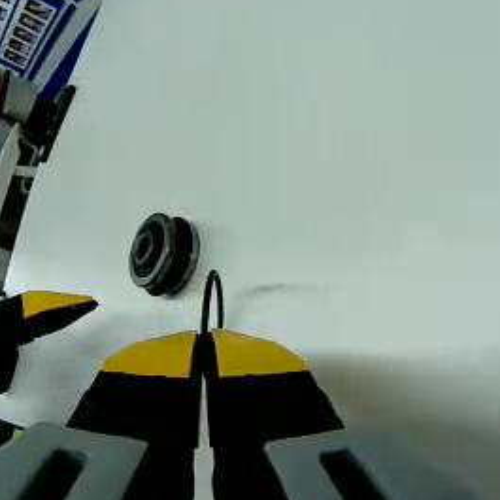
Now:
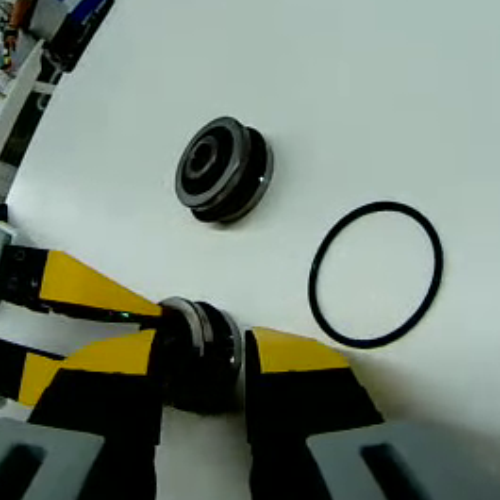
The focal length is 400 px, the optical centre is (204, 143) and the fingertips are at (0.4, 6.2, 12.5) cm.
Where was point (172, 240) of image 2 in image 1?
[133, 311]
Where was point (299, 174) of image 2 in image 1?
[222, 246]
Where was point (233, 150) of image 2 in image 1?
[164, 239]
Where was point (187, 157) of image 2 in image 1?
[134, 248]
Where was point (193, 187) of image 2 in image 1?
[141, 271]
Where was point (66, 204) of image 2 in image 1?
[52, 276]
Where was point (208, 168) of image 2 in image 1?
[148, 255]
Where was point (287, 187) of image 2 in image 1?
[214, 258]
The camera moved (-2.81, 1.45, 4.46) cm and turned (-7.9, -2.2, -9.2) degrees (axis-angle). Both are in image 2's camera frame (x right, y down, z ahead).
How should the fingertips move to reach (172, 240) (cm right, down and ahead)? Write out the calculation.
Match in image 1: (133, 311)
Lens distortion: too large to triangulate
Estimated depth ≈ 18.6 cm
Right of the camera = (x - centre x) * depth / focal length = (172 - 204) * 18.6 / 400 = -1.5 cm
Down from the camera = (y - centre y) * depth / focal length = (240 - 143) * 18.6 / 400 = 4.5 cm
From the fingertips = (right, down, depth) - fingertips = (-1.5, 4.5, 18.6) - (0.4, 6.2, 12.5) = (-1.9, -1.7, 6.1) cm
Would the fingertips close on that exact spot? no
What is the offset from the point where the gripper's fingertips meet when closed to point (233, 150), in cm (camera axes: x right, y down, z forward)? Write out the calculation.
Match in image 1: (164, 239)
Lens distortion: small
Corrected for the turn = (164, 239) rotated by (7.9, 2.2, 9.2) degrees = (170, 176)
Parallax in x = 170 - 233 = -63 px
Pixels from centre = 170 - 204 = -34 px
Depth = (focal length * move right - pixels from centre * move ahead) / parallax = (400 * (-2.81) - (-34) * 4.46) / (-63) = (-1124 - (-151.64)) / (-63) = -972.36 / (-63) = 15.4 cm
Right of the camera = (x - centre x) * depth / focal length = (233 - 204) * 15.4 / 400 = 1.1 cm
Down from the camera = (y - centre y) * depth / focal length = (150 - 143) * 15.4 / 400 = 0.3 cm
From the fingertips = (right, down, depth) - fingertips = (1.1, 0.3, 15.4) - (0.4, 6.2, 12.5) = (0.7, -5.9, 2.9) cm
Would the fingertips close on that exact spot? no
